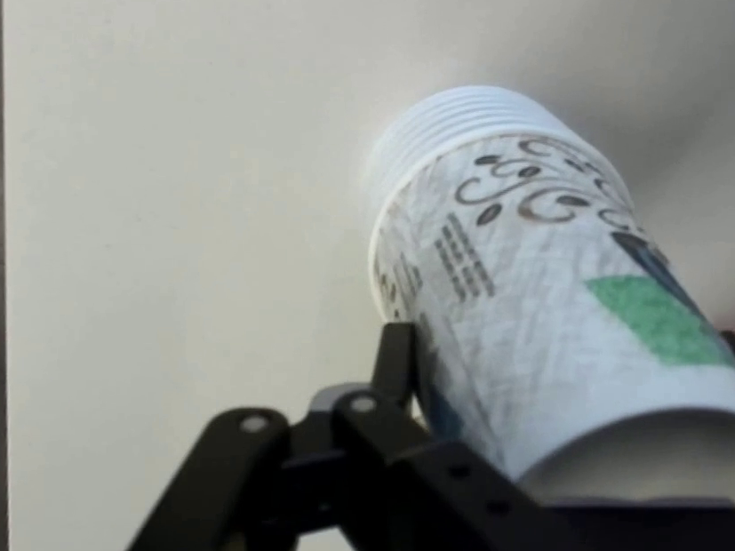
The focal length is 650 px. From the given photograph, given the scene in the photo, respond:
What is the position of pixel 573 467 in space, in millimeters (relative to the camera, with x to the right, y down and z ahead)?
(34, 32, 104)

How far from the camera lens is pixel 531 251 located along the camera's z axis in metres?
0.137

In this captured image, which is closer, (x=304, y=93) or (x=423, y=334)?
(x=423, y=334)

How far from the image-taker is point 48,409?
290mm

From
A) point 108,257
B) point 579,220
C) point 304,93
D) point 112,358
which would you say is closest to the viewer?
point 579,220

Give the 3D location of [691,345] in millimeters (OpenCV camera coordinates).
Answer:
(57, 12, 110)

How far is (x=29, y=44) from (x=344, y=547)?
267 mm

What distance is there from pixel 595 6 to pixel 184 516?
21.5 cm

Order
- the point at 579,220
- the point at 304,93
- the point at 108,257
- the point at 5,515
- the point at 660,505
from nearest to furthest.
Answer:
the point at 660,505 < the point at 579,220 < the point at 304,93 < the point at 108,257 < the point at 5,515

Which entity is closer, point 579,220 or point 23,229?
point 579,220

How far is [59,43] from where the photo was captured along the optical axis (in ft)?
0.735

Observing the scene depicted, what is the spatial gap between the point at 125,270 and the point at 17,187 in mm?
46

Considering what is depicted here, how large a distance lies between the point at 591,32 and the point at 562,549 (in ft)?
0.680

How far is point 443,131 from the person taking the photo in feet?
0.660

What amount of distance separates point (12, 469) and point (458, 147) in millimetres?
248

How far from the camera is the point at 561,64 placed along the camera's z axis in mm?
236

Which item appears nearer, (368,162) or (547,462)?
(547,462)

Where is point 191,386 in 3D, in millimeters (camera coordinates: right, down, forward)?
(-75, 48, 290)

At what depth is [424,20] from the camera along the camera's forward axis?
0.227 meters

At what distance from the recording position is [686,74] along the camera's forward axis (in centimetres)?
24.0

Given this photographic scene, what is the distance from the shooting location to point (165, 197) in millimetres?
251

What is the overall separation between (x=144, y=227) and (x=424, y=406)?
15.4 centimetres

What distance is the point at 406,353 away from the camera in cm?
14.2
